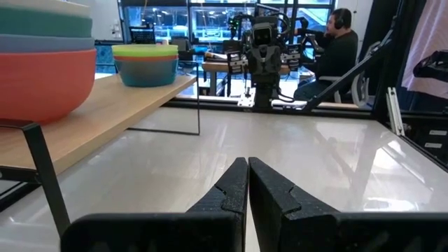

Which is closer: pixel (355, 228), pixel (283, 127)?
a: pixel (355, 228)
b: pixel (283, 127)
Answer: a
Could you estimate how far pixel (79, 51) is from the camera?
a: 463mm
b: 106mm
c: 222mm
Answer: c
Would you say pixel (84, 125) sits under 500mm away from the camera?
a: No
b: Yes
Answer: b
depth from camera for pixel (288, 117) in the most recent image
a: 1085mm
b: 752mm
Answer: b
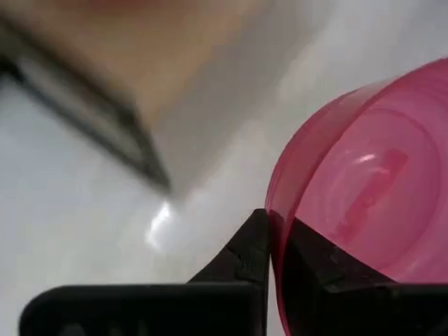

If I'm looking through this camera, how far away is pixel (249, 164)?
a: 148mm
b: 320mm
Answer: b
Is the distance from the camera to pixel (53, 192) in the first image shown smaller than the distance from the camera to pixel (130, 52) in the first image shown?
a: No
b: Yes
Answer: b
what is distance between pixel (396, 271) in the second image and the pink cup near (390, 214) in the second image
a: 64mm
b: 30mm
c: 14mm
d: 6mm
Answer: b
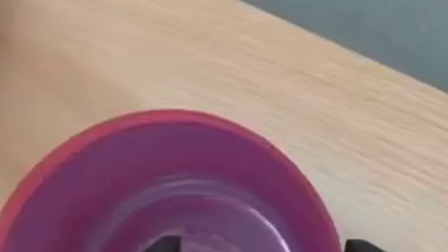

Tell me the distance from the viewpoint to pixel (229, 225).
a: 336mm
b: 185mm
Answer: b
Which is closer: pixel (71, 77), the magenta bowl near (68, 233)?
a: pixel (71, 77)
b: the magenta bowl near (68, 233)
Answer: b
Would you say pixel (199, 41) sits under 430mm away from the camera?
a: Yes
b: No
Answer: a
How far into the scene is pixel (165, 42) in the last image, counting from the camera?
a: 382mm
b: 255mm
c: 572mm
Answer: b
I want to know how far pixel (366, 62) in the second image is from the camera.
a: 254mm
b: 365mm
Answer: b
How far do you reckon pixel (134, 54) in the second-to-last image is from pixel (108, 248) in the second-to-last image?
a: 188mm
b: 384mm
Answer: a
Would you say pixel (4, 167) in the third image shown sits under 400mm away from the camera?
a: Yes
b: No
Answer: a
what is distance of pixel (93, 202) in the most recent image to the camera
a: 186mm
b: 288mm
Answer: a
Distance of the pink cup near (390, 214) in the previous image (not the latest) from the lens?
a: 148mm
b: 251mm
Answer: a
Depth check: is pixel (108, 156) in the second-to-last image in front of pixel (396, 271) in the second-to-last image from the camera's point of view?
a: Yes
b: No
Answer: b
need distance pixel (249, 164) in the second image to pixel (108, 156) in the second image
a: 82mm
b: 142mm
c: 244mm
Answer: b
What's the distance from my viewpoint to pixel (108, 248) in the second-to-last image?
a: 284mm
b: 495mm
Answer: a
